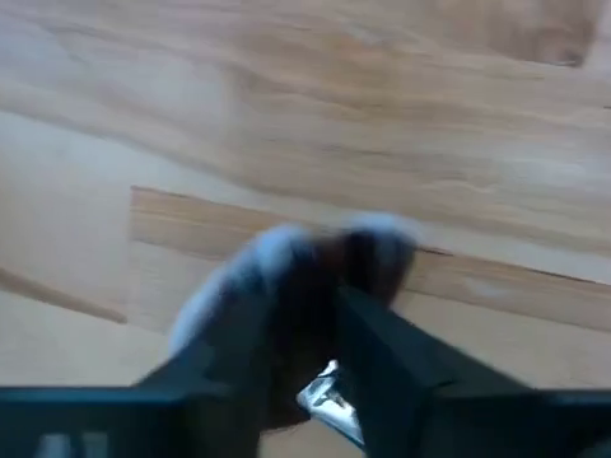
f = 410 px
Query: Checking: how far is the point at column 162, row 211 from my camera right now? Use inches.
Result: roughly 4.4 inches
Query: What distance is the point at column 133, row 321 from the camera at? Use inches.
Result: roughly 4.9 inches
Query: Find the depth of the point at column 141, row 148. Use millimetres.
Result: roughly 106 millimetres
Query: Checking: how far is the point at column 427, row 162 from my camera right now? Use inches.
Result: roughly 3.8 inches
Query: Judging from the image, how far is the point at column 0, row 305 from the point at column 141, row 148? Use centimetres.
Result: roughly 8.3 centimetres
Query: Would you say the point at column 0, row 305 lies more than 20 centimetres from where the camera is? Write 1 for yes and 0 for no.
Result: 0
